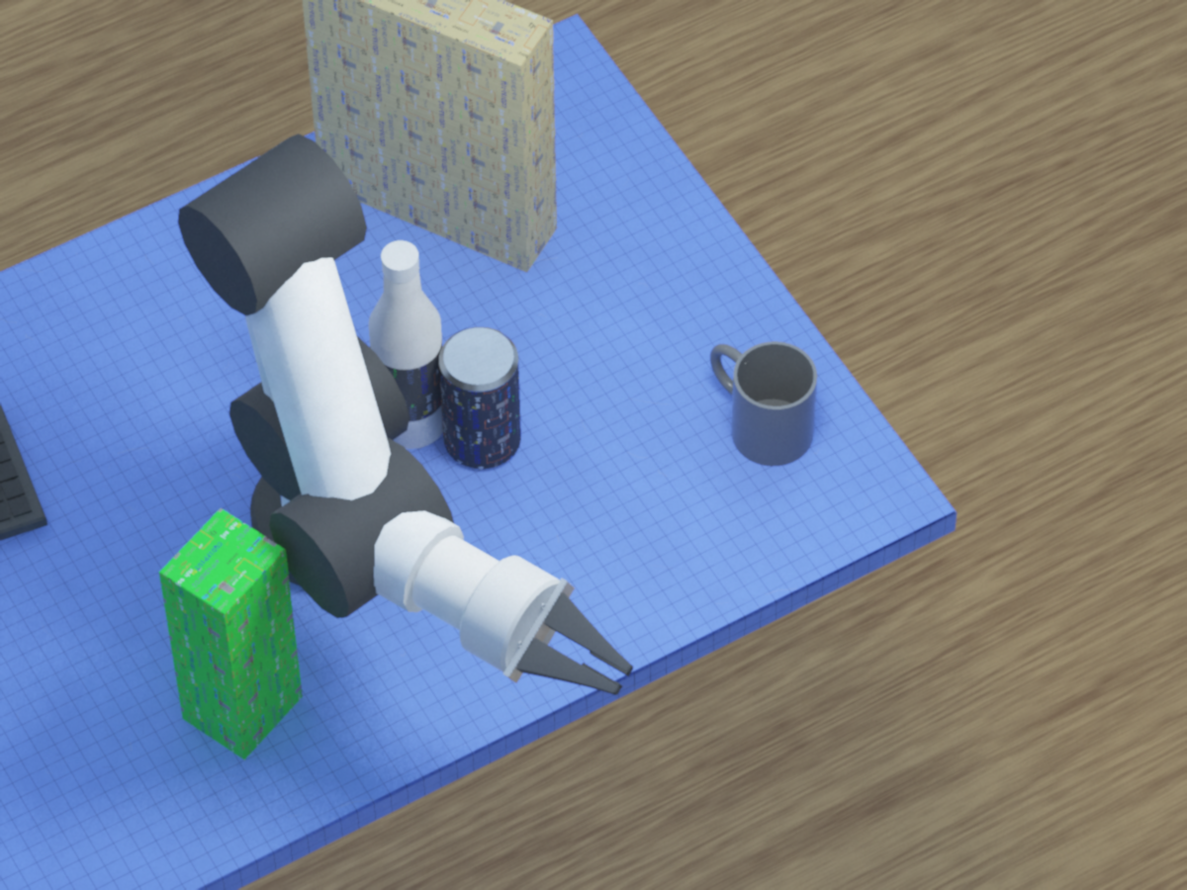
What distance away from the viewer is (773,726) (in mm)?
4474

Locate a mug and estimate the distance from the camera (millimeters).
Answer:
(770, 400), 3665 millimeters

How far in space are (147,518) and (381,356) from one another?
24.7 cm

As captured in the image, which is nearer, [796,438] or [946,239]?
[796,438]

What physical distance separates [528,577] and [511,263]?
0.55m

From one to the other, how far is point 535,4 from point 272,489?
1576mm

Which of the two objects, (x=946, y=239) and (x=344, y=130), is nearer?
(x=344, y=130)

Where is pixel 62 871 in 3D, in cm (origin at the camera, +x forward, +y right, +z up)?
(341.2, -42.2, -33.9)

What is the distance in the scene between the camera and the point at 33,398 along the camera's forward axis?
3676 millimetres

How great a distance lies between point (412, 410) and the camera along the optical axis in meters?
3.60

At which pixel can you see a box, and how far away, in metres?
(441,116), 3.630 metres

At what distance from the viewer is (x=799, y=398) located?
143.60 inches

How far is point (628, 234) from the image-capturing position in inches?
148.54

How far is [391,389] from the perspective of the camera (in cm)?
344.0

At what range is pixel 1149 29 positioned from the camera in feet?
16.45

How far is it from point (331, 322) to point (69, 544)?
1.377ft

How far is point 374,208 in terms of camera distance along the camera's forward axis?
12.434ft

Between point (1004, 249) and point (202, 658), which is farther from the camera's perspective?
point (1004, 249)

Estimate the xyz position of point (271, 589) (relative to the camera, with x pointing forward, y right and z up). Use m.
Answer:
(3.340, -0.250, -0.113)
